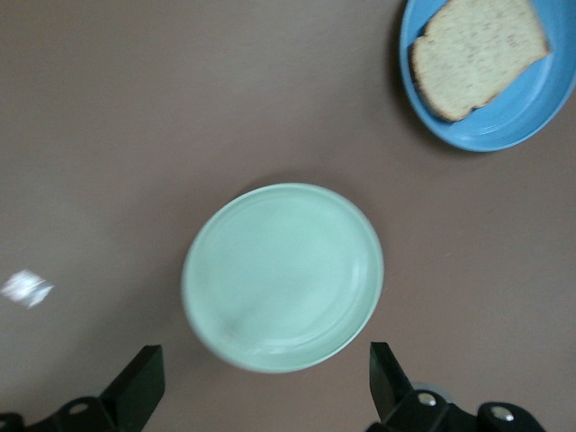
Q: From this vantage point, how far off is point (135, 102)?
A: 12.3 inches
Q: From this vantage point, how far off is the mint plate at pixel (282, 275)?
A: 14.4 inches
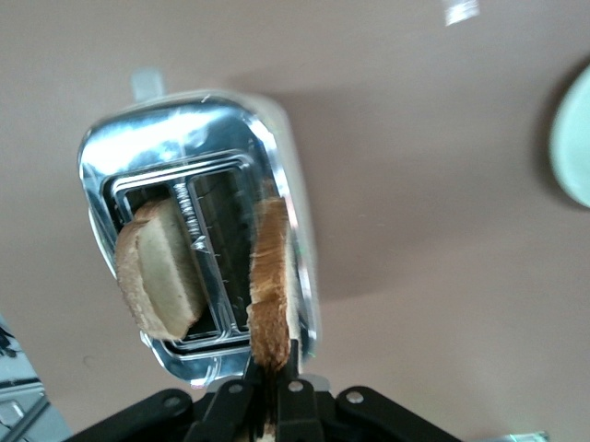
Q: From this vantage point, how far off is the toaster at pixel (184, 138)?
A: 9.7 inches
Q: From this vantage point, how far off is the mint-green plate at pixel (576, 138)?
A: 16.1 inches
